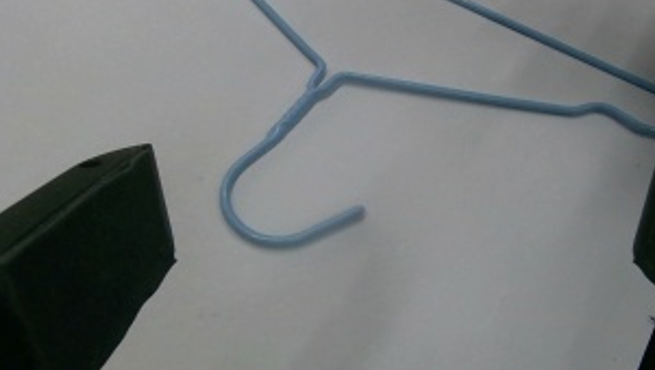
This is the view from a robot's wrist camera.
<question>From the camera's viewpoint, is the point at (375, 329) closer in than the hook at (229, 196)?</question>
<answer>yep</answer>
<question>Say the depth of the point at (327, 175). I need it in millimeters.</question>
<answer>213 millimetres</answer>
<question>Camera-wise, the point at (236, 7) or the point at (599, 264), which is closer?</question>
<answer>the point at (599, 264)</answer>
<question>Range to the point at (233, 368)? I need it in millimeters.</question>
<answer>165 millimetres</answer>
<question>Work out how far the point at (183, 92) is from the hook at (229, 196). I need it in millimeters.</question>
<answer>64 millimetres</answer>
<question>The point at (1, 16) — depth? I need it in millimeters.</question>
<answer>254 millimetres</answer>
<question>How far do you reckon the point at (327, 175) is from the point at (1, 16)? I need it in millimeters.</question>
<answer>185 millimetres</answer>
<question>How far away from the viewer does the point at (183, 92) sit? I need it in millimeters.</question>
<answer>234 millimetres</answer>
